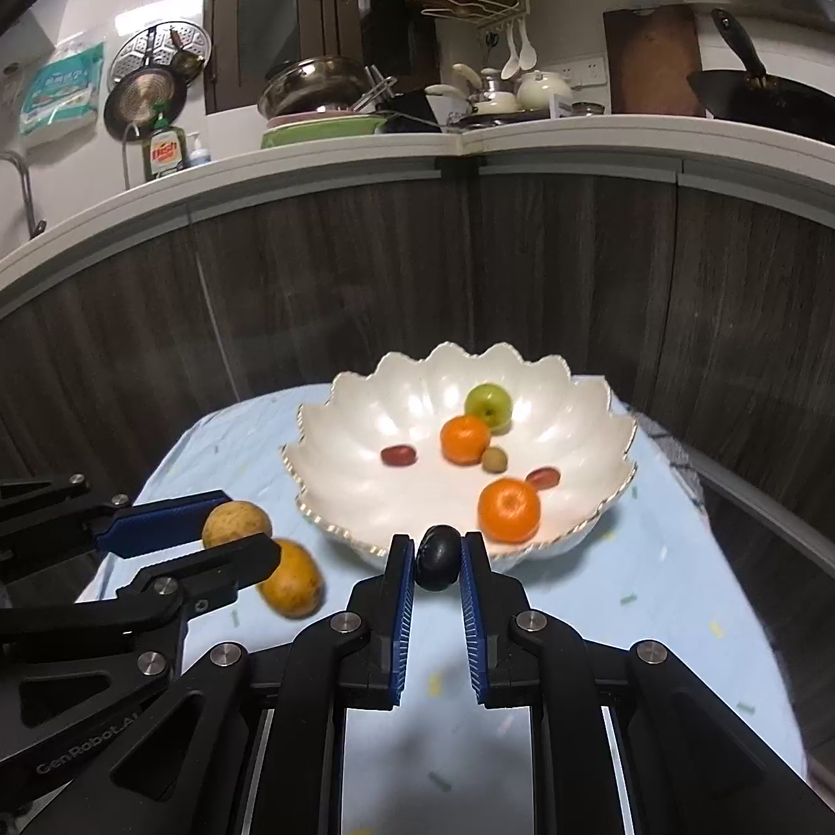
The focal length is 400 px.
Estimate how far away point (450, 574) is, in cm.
11.0
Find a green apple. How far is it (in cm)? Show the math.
Pixel: (488, 402)
Edge pixels: (470, 391), (510, 419)
Size in the image = sqrt((510 - 470)^2 + (419 - 391)^2) = 49 px
Physical size ≈ 4.8 cm
Depth = focal length * physical size / size in the image = 400 * 4.8 / 49 = 39.2 cm
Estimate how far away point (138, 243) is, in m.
0.359
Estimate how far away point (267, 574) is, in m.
0.122
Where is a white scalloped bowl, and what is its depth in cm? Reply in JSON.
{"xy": [356, 498], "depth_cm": 32.8}
